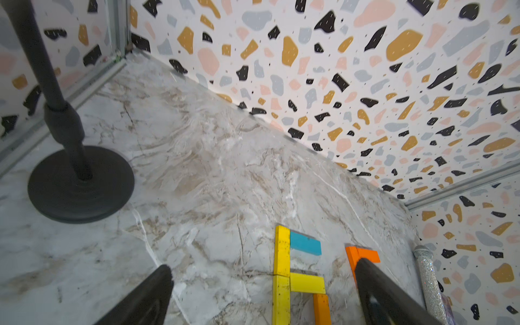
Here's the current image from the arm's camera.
fingertip plane to the long yellow plank near x=304, y=283 ... 16.4 centimeters
the orange block near x=322, y=310 fingertip range ... 35.6 centimeters
EE-frame vertical error the long yellow plank near x=304, y=283 ... down: 26.6 centimeters
finger-to-black stand near x=80, y=186 gap ... 29.4 centimeters
the long yellow plank near x=304, y=283 left-right relation to gripper ... right
